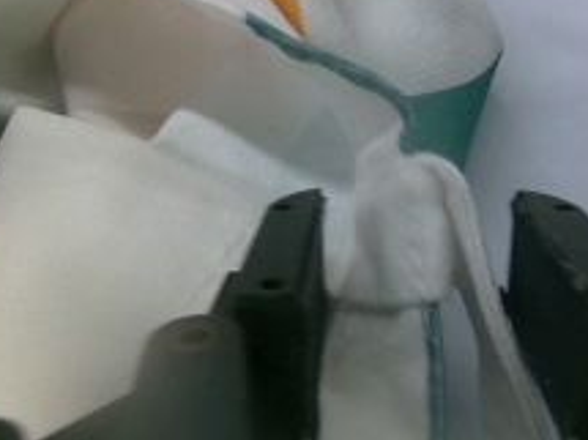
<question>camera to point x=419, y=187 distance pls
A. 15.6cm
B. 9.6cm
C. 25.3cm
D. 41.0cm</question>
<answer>B.</answer>
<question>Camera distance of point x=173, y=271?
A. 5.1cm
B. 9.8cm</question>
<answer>B.</answer>
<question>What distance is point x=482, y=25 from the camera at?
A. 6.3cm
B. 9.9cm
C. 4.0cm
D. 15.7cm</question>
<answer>D.</answer>
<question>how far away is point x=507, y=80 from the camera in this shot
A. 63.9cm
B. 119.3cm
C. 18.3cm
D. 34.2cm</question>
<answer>C.</answer>
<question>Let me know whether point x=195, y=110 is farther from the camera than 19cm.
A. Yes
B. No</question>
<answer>B.</answer>
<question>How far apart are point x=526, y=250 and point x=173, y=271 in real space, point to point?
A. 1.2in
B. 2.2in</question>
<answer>B.</answer>
